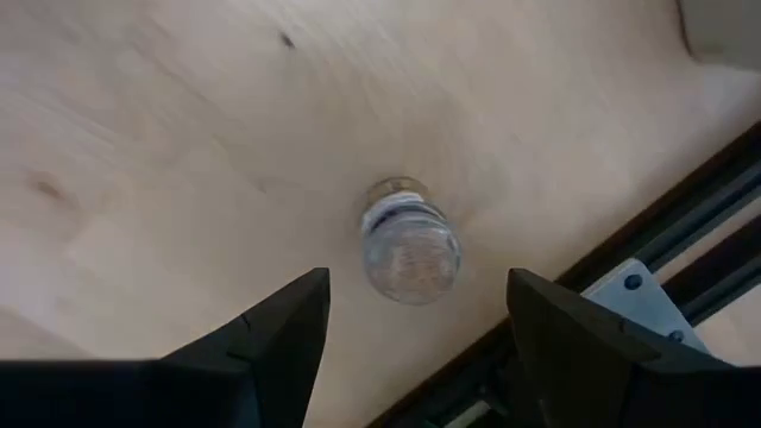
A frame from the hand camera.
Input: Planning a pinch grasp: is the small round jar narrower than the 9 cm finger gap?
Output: yes
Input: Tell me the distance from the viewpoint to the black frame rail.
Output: 20 cm
